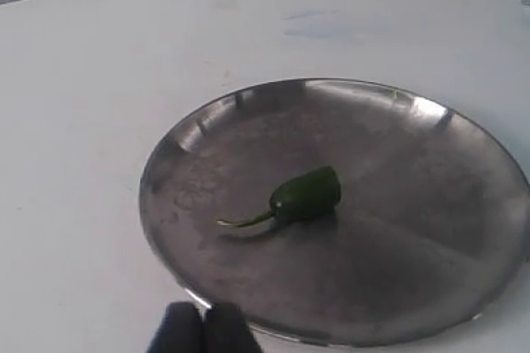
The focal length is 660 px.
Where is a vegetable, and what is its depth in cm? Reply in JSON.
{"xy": [310, 194], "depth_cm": 43.7}
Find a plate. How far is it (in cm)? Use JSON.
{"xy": [430, 231], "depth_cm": 43.0}
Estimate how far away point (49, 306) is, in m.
0.402
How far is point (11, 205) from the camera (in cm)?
47.9
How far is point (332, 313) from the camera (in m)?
0.384
